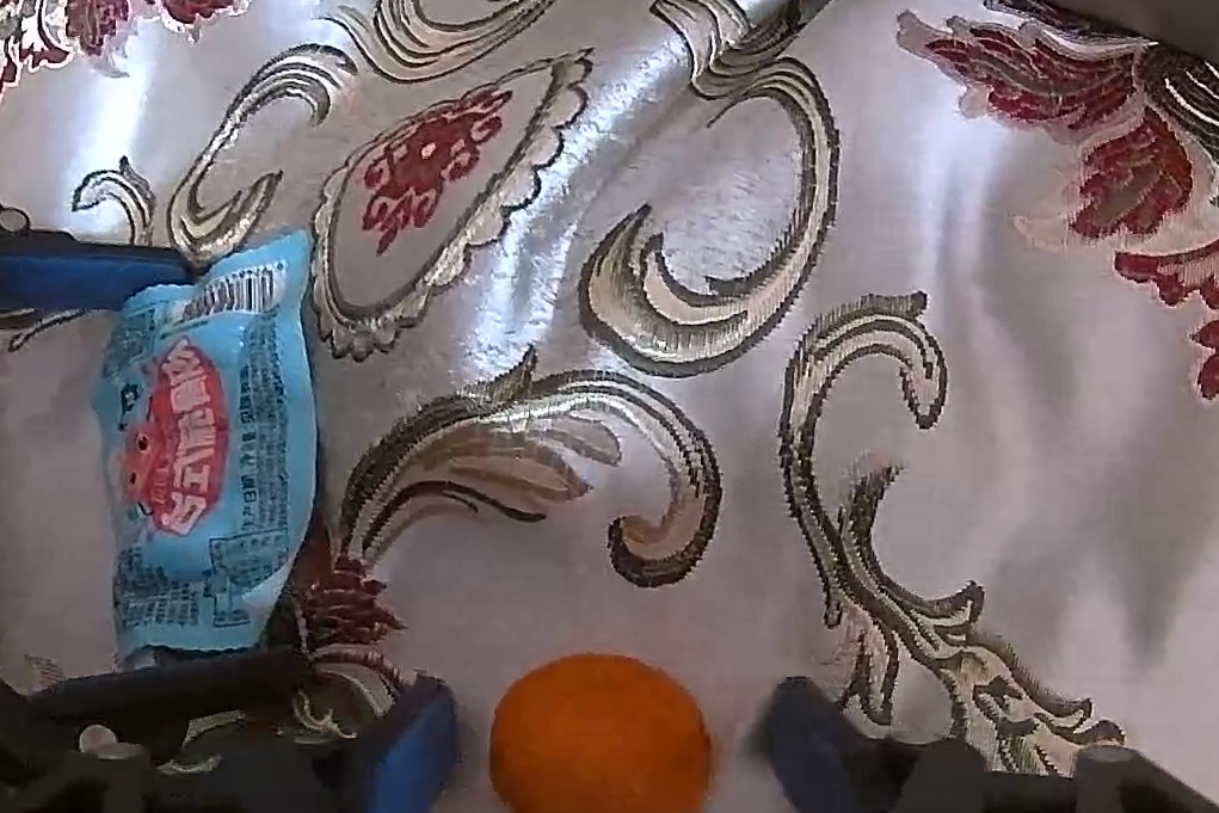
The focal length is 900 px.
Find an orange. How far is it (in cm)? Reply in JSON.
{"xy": [597, 749], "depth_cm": 13.8}
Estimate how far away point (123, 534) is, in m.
0.177
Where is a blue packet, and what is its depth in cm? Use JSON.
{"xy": [205, 399], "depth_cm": 17.9}
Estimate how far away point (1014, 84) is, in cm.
15.4
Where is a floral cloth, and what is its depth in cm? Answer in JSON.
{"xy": [948, 350], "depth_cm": 15.5}
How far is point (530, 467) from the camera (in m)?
0.162
